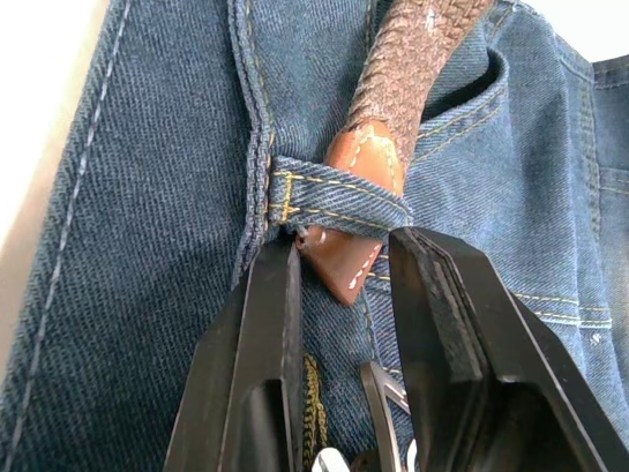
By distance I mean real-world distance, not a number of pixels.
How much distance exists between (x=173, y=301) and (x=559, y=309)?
12.8 cm

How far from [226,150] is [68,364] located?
0.051 metres

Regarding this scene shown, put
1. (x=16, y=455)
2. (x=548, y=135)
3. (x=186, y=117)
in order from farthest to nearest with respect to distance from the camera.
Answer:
(x=548, y=135)
(x=186, y=117)
(x=16, y=455)

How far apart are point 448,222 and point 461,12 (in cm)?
5.6

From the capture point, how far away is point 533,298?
150mm

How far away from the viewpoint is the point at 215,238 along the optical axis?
3.67 inches

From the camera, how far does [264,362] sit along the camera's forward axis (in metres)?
0.062

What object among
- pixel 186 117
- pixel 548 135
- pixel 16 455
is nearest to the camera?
pixel 16 455

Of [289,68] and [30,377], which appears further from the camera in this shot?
[289,68]

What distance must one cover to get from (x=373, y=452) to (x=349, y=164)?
59mm

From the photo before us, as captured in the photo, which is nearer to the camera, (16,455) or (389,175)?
(16,455)

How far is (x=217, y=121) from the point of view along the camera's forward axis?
0.097 m

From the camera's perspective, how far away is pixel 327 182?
9.7 centimetres

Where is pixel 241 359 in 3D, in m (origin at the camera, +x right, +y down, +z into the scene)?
(-0.010, 0.017, 0.062)

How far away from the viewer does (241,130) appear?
0.325ft

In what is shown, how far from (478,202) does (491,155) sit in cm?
2.1

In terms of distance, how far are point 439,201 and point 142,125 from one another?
83 millimetres

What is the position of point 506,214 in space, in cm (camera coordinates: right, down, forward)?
(6.5, -0.7, 15.5)

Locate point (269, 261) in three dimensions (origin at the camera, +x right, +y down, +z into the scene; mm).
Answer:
(-8, 5, 82)

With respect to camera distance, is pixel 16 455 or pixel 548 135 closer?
pixel 16 455

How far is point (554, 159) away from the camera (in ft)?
0.564

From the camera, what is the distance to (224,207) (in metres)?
0.095

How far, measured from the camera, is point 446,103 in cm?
14.3
